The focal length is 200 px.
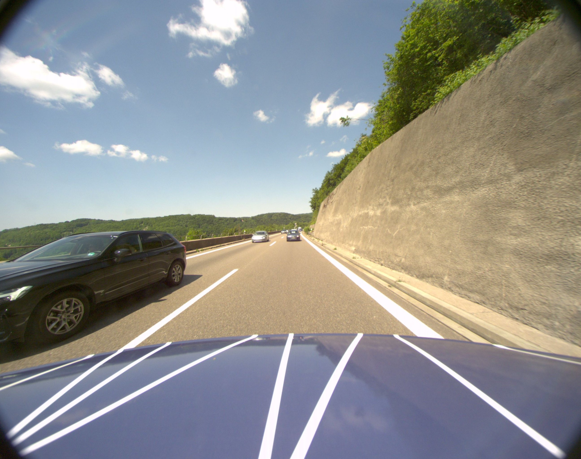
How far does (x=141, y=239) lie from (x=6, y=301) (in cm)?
255

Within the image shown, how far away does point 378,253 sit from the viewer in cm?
766

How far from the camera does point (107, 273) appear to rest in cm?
384

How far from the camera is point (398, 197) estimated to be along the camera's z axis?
7.15m

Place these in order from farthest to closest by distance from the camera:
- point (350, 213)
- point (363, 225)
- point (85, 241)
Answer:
1. point (350, 213)
2. point (363, 225)
3. point (85, 241)

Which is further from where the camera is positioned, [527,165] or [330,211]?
[330,211]

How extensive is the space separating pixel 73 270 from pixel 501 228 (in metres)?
7.29

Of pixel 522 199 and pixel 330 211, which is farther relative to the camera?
pixel 330 211

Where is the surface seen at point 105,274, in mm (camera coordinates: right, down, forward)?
(-3474, 792, 3806)

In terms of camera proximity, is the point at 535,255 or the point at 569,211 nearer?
the point at 569,211

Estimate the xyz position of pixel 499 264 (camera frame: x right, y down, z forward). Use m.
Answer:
(3.32, 0.52, 3.26)

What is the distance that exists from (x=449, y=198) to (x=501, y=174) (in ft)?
3.85

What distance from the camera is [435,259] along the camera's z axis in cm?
469

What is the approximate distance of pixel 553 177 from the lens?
9.26 feet

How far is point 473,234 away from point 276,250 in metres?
12.7

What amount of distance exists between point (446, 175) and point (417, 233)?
158 cm

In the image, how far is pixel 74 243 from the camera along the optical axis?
4533 millimetres

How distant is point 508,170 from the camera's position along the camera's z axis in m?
3.47

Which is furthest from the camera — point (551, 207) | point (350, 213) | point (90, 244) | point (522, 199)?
point (350, 213)

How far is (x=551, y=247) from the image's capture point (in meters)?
2.67

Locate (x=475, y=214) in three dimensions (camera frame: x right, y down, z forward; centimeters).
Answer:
(356, -33, 393)

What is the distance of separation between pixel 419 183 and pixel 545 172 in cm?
316

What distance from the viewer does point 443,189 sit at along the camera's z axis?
4.99 meters
